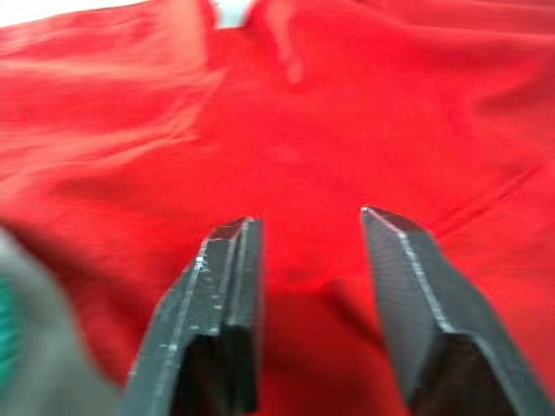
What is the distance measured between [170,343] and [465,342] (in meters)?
0.047

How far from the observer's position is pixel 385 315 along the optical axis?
7.8 centimetres

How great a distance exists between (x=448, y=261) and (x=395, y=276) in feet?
0.036

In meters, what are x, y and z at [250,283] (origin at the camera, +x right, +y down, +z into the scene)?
(-0.005, 0.014, 0.063)

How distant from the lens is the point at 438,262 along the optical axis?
0.066 meters

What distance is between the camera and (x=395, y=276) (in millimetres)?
73

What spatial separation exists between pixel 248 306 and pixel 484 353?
1.52 inches

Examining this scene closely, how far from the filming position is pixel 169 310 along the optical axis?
6.2cm

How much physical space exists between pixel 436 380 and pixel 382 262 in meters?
0.028

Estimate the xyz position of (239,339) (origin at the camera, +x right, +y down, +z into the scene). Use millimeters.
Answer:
(-6, 22, 57)

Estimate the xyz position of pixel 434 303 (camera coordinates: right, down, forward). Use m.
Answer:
(0.027, 0.017, 0.058)

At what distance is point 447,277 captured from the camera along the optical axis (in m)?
0.063

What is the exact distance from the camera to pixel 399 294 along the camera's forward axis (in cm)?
7.0

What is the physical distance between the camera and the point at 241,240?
2.96 inches

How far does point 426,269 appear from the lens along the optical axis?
64 millimetres

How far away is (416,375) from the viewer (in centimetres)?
6.2

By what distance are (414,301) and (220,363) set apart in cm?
3.7
